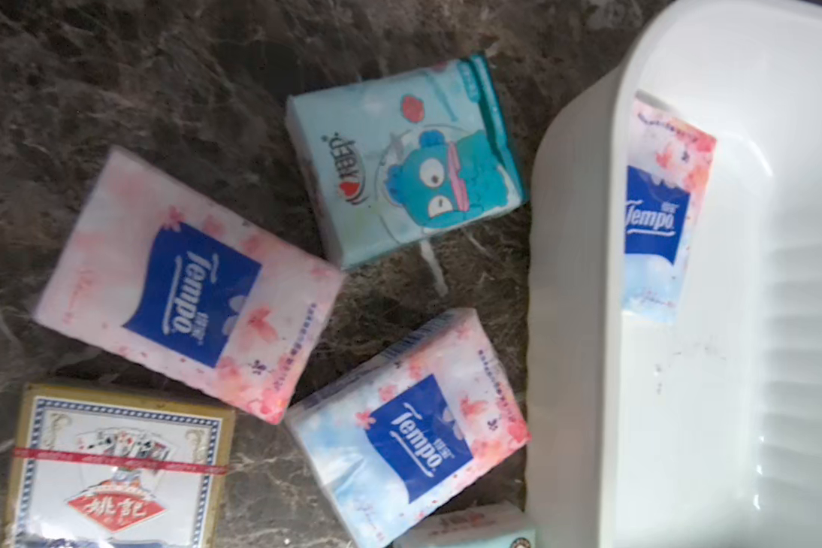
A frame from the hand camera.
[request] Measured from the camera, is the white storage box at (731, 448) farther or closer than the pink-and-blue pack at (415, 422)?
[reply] farther
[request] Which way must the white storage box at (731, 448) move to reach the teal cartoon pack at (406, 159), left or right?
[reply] left
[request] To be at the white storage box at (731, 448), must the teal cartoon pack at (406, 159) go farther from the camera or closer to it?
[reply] farther
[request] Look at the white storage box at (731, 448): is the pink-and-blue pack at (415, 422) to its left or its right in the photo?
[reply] left
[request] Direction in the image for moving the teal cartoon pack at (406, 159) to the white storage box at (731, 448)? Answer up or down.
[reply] down
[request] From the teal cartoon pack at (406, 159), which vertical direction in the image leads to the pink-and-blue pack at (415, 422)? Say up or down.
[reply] down
